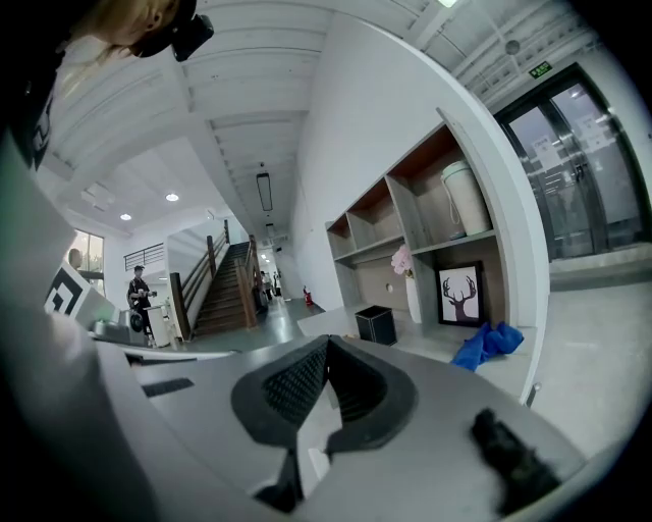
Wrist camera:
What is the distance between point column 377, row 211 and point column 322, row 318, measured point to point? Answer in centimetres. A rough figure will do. Roughly 68 cm.
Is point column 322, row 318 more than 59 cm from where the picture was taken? Yes.
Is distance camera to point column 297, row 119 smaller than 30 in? No.
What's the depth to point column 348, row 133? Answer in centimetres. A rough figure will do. Roughly 80 cm.
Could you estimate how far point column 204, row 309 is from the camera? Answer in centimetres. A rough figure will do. Roughly 273 cm.
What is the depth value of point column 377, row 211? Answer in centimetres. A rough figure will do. Roughly 73 cm.
